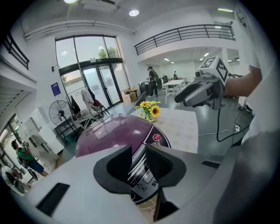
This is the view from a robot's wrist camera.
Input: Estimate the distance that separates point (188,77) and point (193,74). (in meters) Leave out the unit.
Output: 0.401
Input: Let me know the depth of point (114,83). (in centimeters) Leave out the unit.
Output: 363.1
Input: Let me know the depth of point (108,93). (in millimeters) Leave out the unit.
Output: 3391
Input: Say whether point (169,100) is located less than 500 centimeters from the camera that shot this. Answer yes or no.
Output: Yes
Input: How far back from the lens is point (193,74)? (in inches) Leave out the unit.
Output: 141.4
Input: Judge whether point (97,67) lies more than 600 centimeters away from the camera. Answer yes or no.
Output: No
